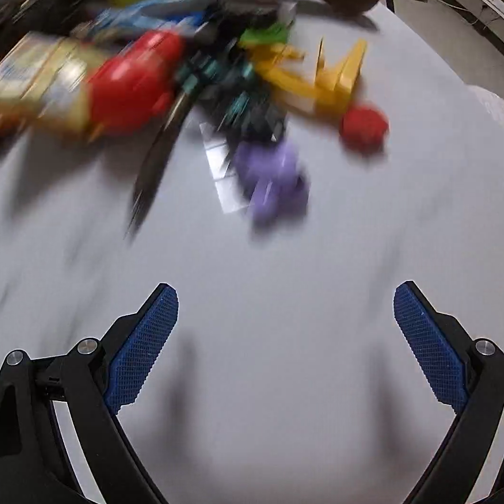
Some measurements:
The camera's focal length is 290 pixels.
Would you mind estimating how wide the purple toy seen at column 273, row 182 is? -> ~3.2 centimeters
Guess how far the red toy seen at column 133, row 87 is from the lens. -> ~13.4 centimeters
